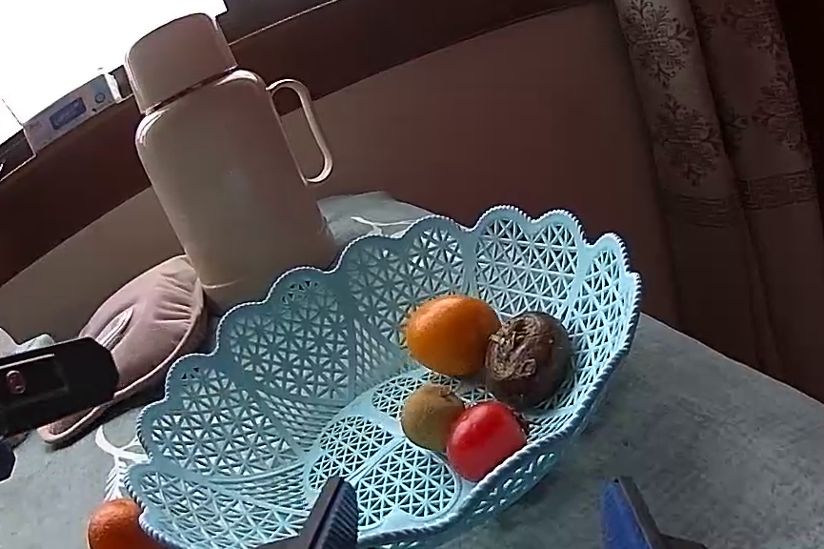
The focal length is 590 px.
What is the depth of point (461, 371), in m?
0.268
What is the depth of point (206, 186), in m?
0.410
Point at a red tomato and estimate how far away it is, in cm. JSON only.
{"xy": [486, 439], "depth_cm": 20.5}
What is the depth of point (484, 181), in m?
0.825
